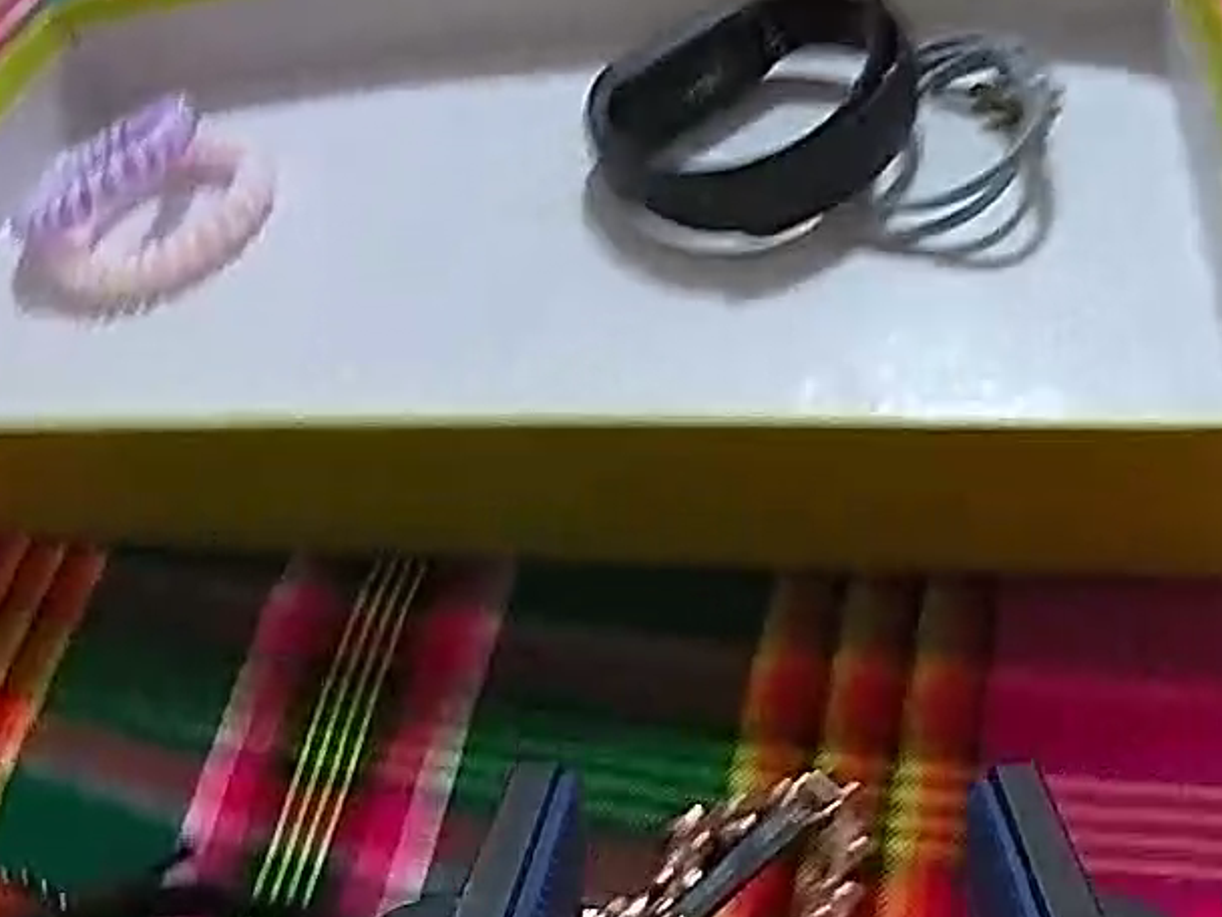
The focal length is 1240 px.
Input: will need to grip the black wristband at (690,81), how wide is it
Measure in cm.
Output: 5.9
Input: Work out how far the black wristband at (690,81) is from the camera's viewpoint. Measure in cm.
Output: 23.0
